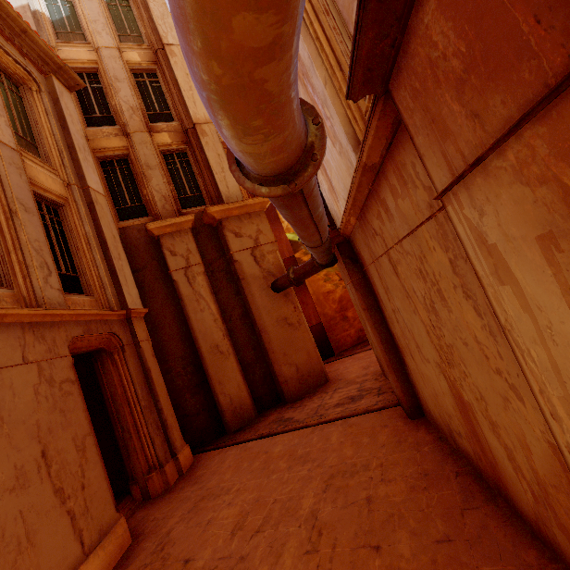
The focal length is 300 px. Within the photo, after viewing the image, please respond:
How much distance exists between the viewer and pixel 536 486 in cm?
250

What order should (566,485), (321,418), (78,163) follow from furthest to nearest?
(78,163), (321,418), (566,485)

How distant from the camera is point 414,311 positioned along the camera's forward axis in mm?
3851

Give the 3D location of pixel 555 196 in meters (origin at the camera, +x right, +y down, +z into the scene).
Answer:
(0.90, -0.30, 1.00)

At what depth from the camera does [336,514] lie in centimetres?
419

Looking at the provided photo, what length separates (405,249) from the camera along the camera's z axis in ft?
10.6

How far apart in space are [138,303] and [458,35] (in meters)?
9.31

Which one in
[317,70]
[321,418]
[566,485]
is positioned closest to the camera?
[566,485]

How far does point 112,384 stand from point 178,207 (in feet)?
21.8

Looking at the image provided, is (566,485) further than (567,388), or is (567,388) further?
(566,485)

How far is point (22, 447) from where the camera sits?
4337mm

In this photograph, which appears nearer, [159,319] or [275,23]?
[275,23]

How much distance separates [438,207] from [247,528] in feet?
17.3

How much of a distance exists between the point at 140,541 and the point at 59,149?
9.83 meters

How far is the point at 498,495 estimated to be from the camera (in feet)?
11.5

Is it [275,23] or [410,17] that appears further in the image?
[410,17]

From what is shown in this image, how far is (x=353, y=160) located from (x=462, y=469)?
449 centimetres

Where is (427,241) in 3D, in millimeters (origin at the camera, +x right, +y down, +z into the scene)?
(1258, -389, 2625)

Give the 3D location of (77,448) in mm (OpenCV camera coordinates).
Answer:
(-3689, 2895, 5217)

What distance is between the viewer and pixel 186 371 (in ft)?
32.7

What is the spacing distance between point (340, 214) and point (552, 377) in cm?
542

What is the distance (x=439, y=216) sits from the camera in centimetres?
225

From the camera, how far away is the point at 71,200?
8.13 meters
